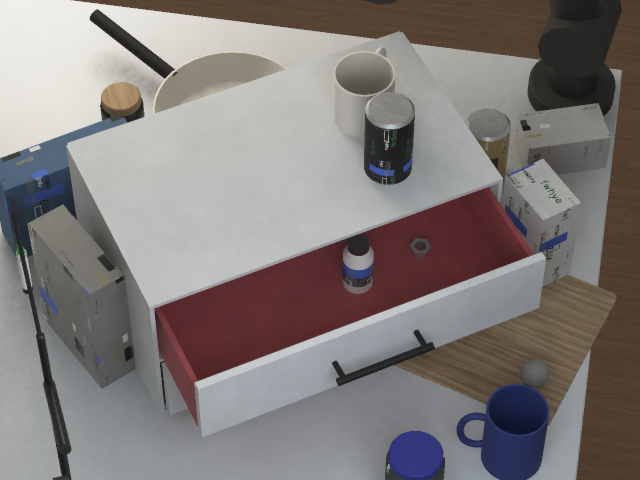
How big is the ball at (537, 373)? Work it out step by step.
Real size ≈ 3.9 cm
Opposite edges: (521, 373), (549, 373)
Size in pixels = 549 - 521 = 28 px
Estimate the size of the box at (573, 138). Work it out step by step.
Real size ≈ 14.6 cm
Opposite edges: (515, 147), (609, 134)
Size in pixels = √((609 - 515)² + (147 - 134)²) = 95 px
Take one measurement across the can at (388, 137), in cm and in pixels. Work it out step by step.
Real size ≈ 6.4 cm
Opposite edges: (365, 137), (413, 139)
Size in pixels = √((413 - 365)² + (139 - 137)²) = 48 px
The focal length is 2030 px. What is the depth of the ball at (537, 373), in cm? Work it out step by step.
Distance = focal length × real size / size in pixels = 2030 × 3.9 / 28 = 282.8 cm
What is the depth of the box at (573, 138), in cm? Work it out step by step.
Distance = focal length × real size / size in pixels = 2030 × 14.6 / 95 = 312.0 cm
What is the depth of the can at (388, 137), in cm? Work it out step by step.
Distance = focal length × real size / size in pixels = 2030 × 6.4 / 48 = 270.7 cm
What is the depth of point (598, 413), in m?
3.944
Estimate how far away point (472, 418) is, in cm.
271.7
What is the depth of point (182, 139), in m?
2.818
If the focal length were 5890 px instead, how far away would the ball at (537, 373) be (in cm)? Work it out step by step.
Distance = focal length × real size / size in pixels = 5890 × 3.9 / 28 = 820.4 cm
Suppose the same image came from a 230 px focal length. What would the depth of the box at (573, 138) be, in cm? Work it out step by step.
Distance = focal length × real size / size in pixels = 230 × 14.6 / 95 = 35.3 cm
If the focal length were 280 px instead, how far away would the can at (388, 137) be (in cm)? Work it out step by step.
Distance = focal length × real size / size in pixels = 280 × 6.4 / 48 = 37.3 cm
